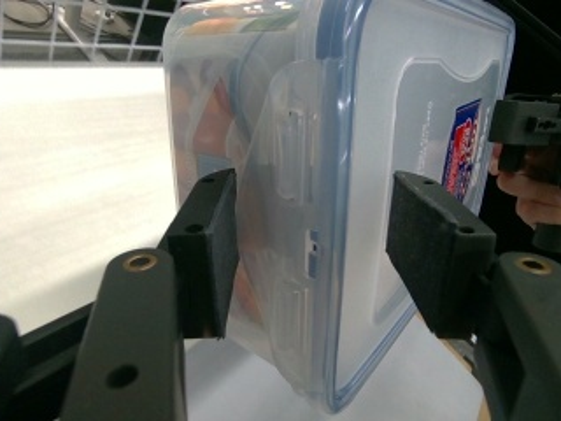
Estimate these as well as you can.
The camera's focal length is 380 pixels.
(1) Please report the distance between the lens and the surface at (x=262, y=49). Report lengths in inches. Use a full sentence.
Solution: From the viewpoint of this photo, the surface at (x=262, y=49) is 4.2 in away.
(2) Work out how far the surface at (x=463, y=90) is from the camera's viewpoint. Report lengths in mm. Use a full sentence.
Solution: From where the picture was taken, the surface at (x=463, y=90) is about 198 mm away.
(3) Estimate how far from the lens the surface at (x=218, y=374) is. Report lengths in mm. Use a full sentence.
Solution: From where the picture was taken, the surface at (x=218, y=374) is about 361 mm away.
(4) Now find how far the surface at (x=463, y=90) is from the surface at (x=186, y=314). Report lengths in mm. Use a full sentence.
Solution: A string stretched from the surface at (x=186, y=314) to the surface at (x=463, y=90) would measure 184 mm.
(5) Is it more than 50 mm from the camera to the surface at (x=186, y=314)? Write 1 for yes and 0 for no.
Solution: 1
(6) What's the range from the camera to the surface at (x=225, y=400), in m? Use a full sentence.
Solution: From the viewpoint of this photo, the surface at (x=225, y=400) is 0.348 m away.
